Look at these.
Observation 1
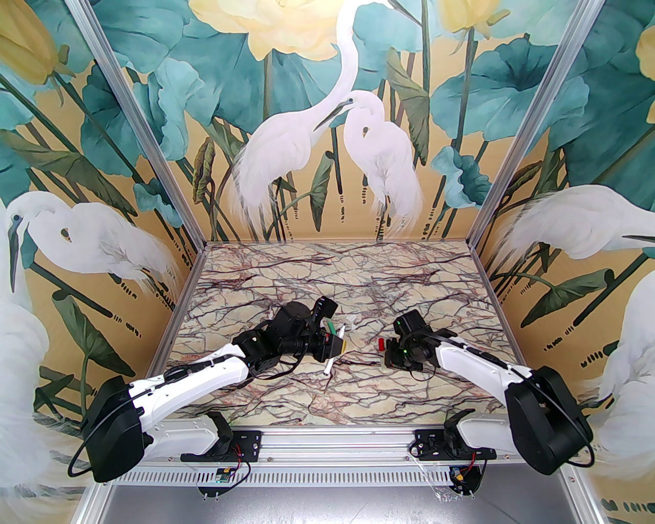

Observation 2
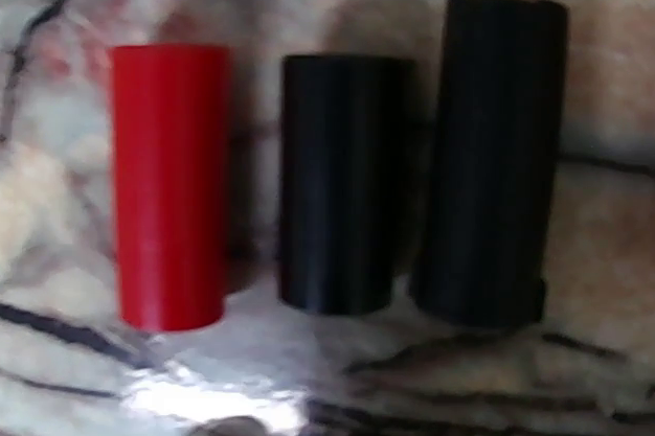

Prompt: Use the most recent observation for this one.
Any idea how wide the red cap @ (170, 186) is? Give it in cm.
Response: Measured across, the red cap @ (170, 186) comes to 1.6 cm.

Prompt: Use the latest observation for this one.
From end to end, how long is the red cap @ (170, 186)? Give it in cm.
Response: In the real world, the longest dimension of the red cap @ (170, 186) is about 3.7 cm.

